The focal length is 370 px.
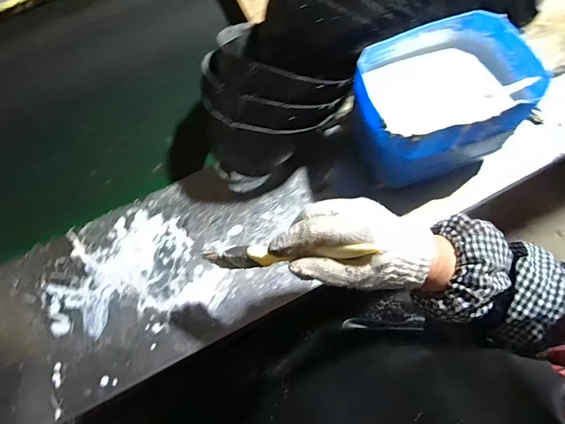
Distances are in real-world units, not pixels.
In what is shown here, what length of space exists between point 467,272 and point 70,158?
595mm

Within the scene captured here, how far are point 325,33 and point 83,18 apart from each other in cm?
45.7

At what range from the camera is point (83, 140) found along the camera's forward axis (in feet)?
2.028

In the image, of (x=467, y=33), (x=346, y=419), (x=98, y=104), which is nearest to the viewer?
(x=467, y=33)

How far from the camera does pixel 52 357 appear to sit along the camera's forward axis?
0.432m

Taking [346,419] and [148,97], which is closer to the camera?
[346,419]

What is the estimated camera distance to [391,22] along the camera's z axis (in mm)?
454

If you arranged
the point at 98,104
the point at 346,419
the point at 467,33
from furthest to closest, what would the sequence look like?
the point at 98,104
the point at 346,419
the point at 467,33

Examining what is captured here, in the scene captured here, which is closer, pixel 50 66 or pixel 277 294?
pixel 277 294

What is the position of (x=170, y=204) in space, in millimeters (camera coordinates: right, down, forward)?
(-152, -10, 500)

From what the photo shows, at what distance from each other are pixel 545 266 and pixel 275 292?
273 millimetres

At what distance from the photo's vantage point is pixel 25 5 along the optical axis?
2.135ft

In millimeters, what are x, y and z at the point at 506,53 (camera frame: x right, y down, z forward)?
(267, -189, 440)

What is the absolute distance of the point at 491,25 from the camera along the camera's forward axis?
0.435m

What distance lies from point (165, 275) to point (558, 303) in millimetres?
407

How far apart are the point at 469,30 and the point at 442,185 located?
7.51 inches

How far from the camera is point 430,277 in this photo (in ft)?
1.038

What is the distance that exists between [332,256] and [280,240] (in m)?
0.045

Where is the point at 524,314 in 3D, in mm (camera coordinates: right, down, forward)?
(203, 86, 311)

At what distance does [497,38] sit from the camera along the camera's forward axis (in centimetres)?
43.8

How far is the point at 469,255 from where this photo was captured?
310 mm

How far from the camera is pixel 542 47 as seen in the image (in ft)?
1.796

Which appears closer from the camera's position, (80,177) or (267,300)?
(267,300)
